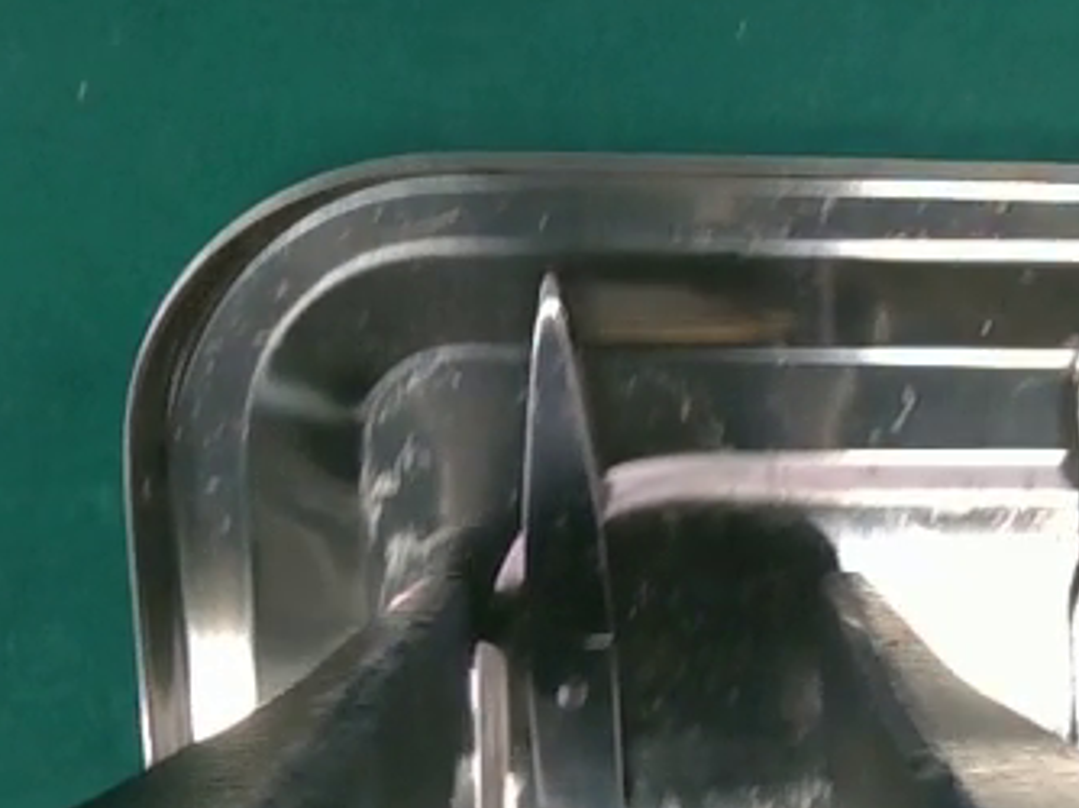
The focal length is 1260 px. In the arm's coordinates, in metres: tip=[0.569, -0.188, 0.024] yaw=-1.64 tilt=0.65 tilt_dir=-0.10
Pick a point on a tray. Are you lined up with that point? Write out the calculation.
Tray: at (195, 437)
Going straight down, the gripper lands at: (646, 590)
Offset right in the picture: about -0.051 m
Offset up in the picture: about 0.018 m
Picture right, in the arm's axes = (cos(yaw), sin(yaw)) = (cos(-1.64), sin(-1.64)) = (-0.069, -0.998)
Picture up, in the arm's axes = (-sin(yaw), cos(yaw)) = (0.998, -0.069)
Move = offset right * picture right + offset up * picture up = -0.051 * (-0.069, -0.998) + 0.018 * (0.998, -0.069) = (0.021, 0.050) m
Target = tip + move = (0.569, -0.188) + (0.021, 0.050) = (0.590, -0.138) m
Length of the move = sqrt(0.021^2 + 0.050^2) = 0.054 m
Lined up (within 0.02 m)? 0.054 >= 0.02, so no
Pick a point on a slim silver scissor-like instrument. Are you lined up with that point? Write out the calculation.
Slim silver scissor-like instrument: at (557, 538)
Going straight down, the gripper lands at: (646, 590)
Offset right in the picture: about -0.010 m
Offset up in the picture: about 0.007 m
Picture right, in the arm's axes = (cos(yaw), sin(yaw)) = (cos(-1.64), sin(-1.64)) = (-0.069, -0.998)
Picture up, in the arm's axes = (-sin(yaw), cos(yaw)) = (0.998, -0.069)
Move = offset right * picture right + offset up * picture up = -0.010 * (-0.069, -0.998) + 0.007 * (0.998, -0.069) = (0.008, 0.009) m
Target = tip + move = (0.569, -0.188) + (0.008, 0.009) = (0.577, -0.179) m
Length of the move = sqrt(0.008^2 + 0.009^2) = 0.012 m
Lined up (within 0.02 m)? 0.012 < 0.02, so yes
